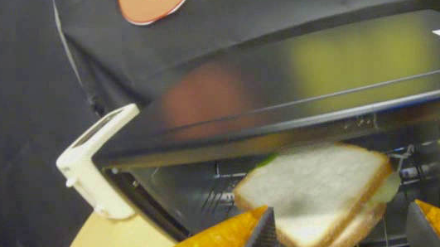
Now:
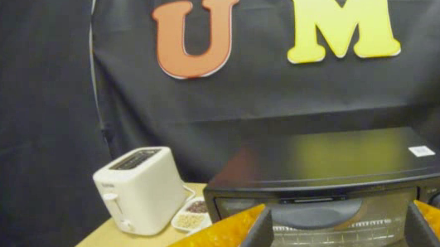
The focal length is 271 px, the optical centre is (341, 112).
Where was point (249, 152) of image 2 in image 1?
[179, 86]
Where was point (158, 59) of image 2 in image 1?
[122, 12]
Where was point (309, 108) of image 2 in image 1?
[300, 21]
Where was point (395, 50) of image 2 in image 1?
out of view
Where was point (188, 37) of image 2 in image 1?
out of view
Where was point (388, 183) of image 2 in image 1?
[392, 104]
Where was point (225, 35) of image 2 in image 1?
out of view
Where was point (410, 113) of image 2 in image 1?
[434, 10]
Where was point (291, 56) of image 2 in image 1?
out of view
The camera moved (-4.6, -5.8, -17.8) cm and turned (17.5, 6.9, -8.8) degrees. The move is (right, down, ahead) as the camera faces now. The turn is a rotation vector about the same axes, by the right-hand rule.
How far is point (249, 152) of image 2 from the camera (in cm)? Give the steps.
Same point in image 1: (179, 86)
Lens distortion: too large to triangulate
Depth by eye ≈ 39.3 cm
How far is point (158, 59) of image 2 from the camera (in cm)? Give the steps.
Same point in image 1: (122, 12)
Lens distortion: too large to triangulate
Depth by eye ≈ 72.0 cm
